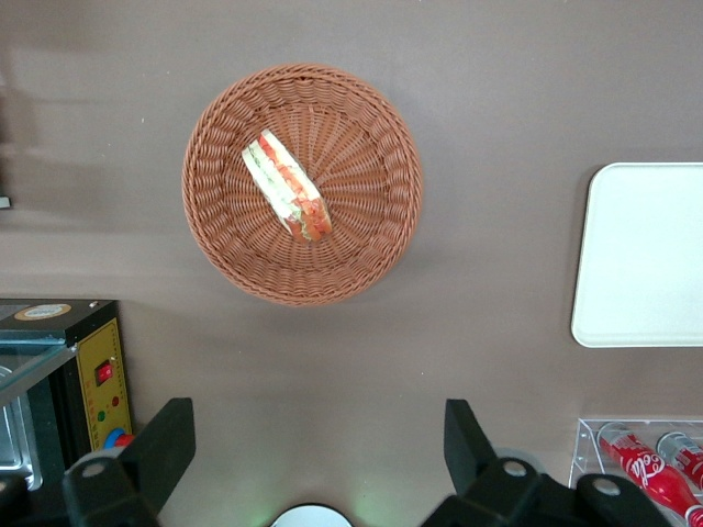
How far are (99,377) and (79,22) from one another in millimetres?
446

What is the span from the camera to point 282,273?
57.5 cm

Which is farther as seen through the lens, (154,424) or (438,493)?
(438,493)

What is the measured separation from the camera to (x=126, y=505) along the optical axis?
89mm

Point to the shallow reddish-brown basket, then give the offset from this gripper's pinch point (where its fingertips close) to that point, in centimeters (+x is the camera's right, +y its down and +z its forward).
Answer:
(374, 243), offset (3.8, -8.7, 40.3)

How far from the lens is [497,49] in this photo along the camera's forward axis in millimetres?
532

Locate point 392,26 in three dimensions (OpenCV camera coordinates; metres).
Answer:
(0.047, -0.300, 0.525)

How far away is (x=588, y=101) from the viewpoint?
54.9cm

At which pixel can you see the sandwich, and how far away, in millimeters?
[286, 186], 465 millimeters

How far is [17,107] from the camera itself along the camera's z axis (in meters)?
0.55

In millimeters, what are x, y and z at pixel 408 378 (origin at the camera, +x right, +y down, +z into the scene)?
(81, 165, 644)

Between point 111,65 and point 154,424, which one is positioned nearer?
point 154,424

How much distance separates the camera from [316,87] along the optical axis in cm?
50.6

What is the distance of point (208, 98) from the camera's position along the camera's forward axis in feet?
1.79

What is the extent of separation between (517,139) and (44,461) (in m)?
0.71

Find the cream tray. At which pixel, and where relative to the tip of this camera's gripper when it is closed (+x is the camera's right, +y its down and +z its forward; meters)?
[647, 251], offset (0.425, -0.077, 0.433)

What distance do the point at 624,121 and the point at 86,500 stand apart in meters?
0.67

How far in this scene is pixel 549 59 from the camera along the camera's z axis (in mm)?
536

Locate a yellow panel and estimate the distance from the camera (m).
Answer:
[93,373], 0.543 m

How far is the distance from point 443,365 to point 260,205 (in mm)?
352

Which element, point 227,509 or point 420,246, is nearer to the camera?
point 420,246
